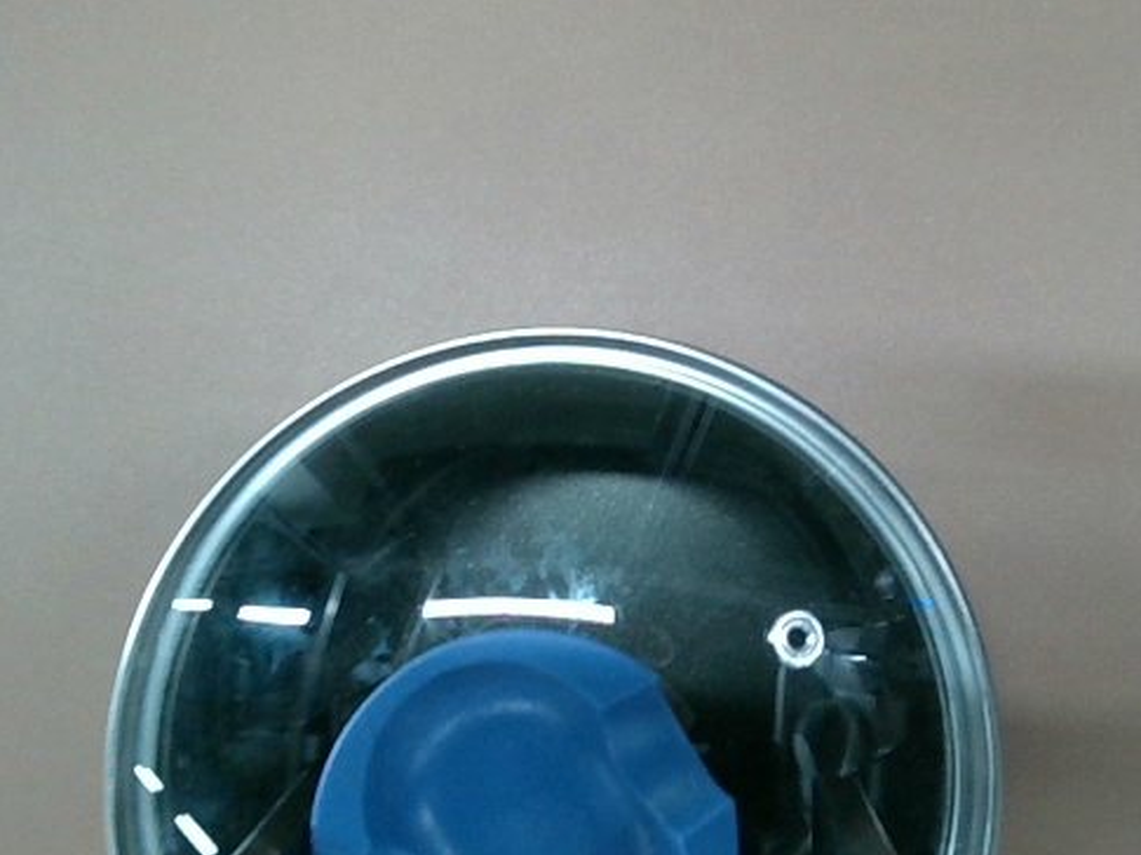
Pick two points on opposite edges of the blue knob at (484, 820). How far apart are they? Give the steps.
True span ≈ 6.2 cm
Opposite edges: (311, 820), (736, 820)
Span in the image = 736 − 311 = 425 px
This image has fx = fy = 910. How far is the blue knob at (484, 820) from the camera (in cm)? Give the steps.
Depth = focal length × true span ÷ span in the image = 910 × 6.2 ÷ 425 = 13.3 cm
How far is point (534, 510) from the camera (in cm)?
23.2
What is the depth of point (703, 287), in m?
0.272
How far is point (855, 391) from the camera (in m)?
0.269
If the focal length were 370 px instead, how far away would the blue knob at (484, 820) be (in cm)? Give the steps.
Depth = focal length × true span ÷ span in the image = 370 × 6.2 ÷ 425 = 5.4 cm
